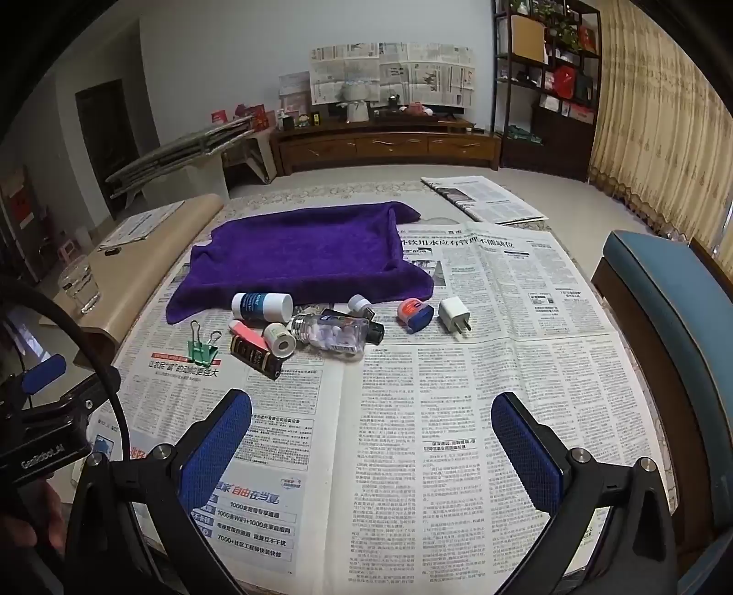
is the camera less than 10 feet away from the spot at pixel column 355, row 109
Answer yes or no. Yes.
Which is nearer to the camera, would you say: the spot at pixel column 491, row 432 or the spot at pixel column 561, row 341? spot at pixel column 491, row 432
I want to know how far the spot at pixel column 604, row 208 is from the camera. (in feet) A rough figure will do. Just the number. 5
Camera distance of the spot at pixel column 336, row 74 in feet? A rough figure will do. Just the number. 5
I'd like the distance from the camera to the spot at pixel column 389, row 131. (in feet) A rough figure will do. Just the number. 6
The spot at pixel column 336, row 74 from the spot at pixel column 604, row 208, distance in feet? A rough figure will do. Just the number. 8
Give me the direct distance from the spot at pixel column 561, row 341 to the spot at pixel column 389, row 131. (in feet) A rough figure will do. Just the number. 7
